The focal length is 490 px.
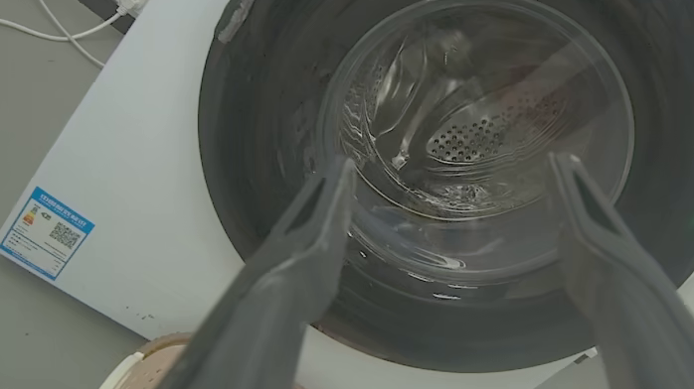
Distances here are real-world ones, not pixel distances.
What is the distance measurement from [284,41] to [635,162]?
0.336 meters

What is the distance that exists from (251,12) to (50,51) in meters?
0.713

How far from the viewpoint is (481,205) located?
0.558 m

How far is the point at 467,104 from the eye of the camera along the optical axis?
1.620 ft

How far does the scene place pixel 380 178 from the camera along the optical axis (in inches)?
21.75

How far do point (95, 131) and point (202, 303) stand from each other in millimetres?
225

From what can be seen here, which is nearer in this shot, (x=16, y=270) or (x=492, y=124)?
(x=492, y=124)

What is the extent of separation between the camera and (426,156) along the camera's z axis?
53.5cm

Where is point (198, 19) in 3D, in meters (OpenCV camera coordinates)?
(-0.128, -0.153, 0.449)

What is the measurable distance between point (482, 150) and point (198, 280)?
351mm

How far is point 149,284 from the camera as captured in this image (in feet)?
2.063

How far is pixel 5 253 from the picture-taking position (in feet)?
2.128

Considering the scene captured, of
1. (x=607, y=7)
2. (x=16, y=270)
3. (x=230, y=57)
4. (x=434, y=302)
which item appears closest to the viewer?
(x=607, y=7)

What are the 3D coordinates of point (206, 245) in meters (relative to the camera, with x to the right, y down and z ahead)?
(-0.148, 0.054, 0.584)

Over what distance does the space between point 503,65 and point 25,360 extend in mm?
599

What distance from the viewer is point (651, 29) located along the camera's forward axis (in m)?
0.344

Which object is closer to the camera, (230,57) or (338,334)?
(230,57)

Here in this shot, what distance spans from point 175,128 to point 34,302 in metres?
0.311

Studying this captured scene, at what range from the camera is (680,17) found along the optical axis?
0.327 meters

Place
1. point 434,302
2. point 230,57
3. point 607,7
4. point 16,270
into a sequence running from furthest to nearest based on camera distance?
point 16,270
point 434,302
point 230,57
point 607,7

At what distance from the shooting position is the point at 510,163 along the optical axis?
521 mm

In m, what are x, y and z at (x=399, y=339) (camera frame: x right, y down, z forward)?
(0.057, 0.155, 0.543)

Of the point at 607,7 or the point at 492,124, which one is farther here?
the point at 492,124
